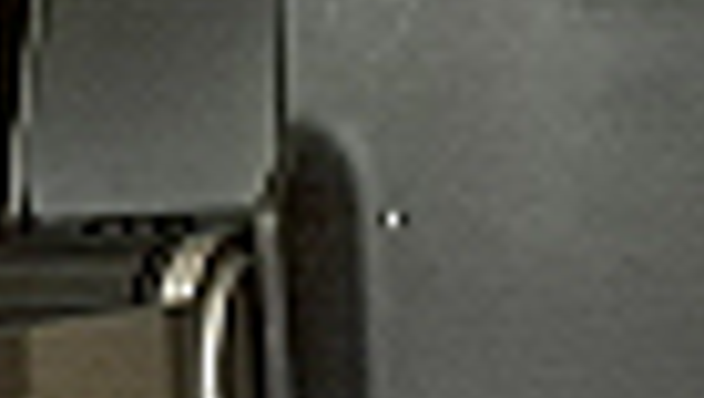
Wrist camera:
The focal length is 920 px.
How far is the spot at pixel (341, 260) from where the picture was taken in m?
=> approximately 0.443 m
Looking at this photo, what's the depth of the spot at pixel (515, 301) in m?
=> approximately 0.429 m
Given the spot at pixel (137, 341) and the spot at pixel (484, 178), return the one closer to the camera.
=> the spot at pixel (137, 341)
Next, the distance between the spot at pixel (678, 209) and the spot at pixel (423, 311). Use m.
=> approximately 0.116 m
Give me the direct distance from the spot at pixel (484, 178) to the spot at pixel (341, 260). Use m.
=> approximately 0.076 m
